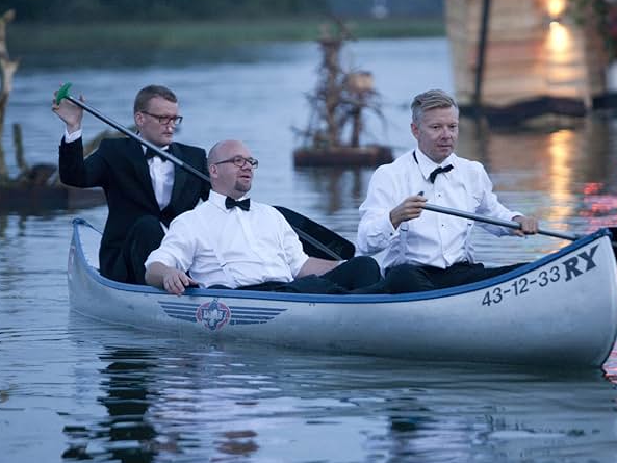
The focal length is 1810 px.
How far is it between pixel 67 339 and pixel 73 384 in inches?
60.2

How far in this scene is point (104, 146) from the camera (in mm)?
10954

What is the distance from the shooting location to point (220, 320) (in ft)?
33.5

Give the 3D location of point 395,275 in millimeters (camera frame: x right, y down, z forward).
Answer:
(461, 230, 9524)

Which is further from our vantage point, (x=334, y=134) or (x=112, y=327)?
(x=334, y=134)

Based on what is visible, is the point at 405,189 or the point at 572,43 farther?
the point at 572,43

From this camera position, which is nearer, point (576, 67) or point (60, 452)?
point (60, 452)

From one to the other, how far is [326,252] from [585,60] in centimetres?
2266

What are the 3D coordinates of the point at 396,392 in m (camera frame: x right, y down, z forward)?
(0.43, 0.79, 8.82)

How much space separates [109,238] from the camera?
440 inches

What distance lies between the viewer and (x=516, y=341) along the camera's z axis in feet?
30.0

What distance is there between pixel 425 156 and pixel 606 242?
1233 millimetres

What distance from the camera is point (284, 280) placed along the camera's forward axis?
33.7 feet

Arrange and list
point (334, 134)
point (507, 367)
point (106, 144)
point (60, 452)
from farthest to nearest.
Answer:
point (334, 134) → point (106, 144) → point (507, 367) → point (60, 452)

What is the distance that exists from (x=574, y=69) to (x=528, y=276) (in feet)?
81.0

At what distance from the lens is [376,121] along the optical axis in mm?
38437

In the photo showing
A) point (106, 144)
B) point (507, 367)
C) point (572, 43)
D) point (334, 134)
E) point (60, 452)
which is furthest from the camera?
point (572, 43)

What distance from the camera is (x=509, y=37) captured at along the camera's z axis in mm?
32503

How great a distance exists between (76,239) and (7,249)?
135 inches

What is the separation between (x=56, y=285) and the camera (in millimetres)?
13152

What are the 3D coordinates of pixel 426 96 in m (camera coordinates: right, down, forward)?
(0.60, -0.69, 9.16)

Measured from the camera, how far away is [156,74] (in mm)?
65510

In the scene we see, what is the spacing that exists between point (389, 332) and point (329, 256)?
5.85 ft
